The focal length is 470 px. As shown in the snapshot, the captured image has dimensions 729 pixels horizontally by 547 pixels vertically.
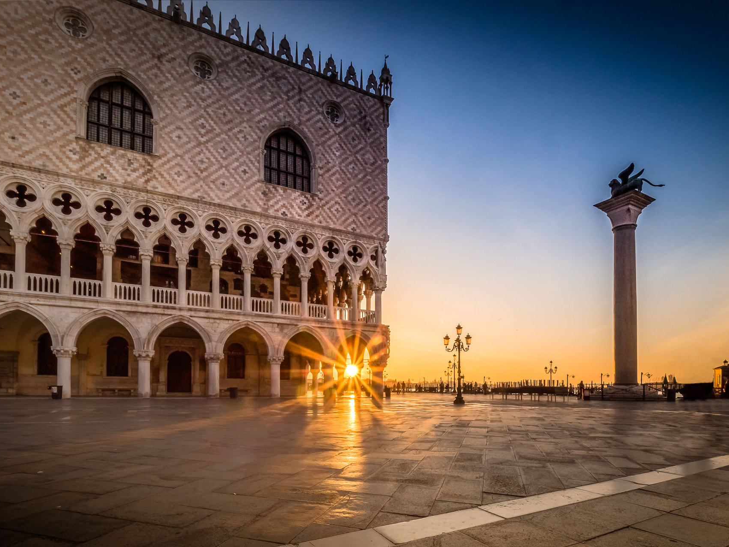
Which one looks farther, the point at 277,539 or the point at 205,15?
the point at 205,15

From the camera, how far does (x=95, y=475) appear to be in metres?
4.94

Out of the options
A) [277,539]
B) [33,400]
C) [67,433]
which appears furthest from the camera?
[33,400]

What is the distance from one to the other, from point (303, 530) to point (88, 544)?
1323 millimetres

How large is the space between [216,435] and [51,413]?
7.88 m

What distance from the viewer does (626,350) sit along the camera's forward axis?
2247cm

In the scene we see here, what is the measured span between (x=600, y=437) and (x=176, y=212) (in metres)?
22.9

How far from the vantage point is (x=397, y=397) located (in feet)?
106

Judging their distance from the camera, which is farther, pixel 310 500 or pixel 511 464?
pixel 511 464

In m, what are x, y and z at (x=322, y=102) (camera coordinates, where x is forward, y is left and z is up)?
(31.09, 2.71, 11.22)

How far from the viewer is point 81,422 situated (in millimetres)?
10683

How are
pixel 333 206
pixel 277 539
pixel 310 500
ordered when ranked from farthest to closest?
pixel 333 206
pixel 310 500
pixel 277 539

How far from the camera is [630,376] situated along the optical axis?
896 inches

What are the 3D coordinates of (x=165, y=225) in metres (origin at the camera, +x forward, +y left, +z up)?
(24.81, 10.17, 2.48)

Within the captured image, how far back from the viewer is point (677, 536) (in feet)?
10.1

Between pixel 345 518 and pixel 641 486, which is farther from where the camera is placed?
pixel 641 486

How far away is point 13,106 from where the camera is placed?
21.9m

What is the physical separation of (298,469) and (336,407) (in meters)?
12.3

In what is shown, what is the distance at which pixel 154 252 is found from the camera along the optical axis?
27.0m

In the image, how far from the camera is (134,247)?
25301mm

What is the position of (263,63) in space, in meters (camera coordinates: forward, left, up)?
(29.11, 6.14, 12.77)

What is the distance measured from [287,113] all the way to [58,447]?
2606 centimetres

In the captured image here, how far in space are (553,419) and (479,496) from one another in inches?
358
